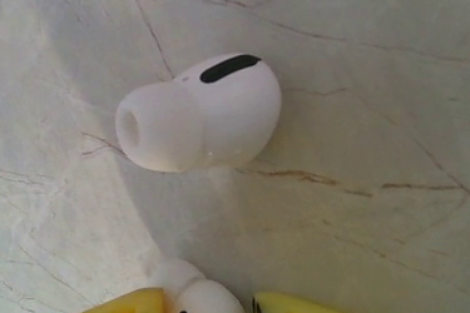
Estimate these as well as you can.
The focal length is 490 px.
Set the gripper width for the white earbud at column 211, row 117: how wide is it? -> Close to 1.4 cm.
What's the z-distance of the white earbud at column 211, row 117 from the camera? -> I'd estimate 6.5 cm.
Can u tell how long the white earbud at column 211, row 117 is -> My estimate is 2.3 cm.
